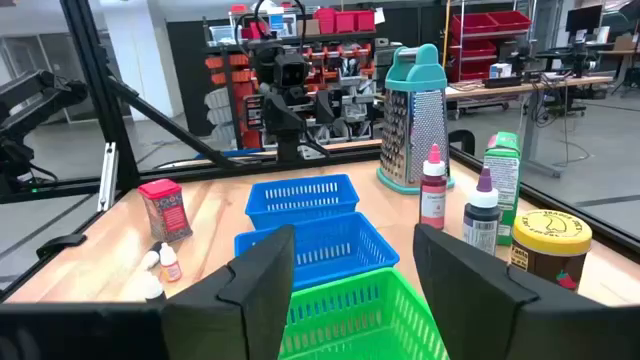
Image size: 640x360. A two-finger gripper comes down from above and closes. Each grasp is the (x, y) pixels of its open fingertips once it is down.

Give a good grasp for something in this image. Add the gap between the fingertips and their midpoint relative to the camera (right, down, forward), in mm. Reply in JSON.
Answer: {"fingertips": [[156, 265], [187, 272]], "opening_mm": 51, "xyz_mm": [-183, 103, 390]}

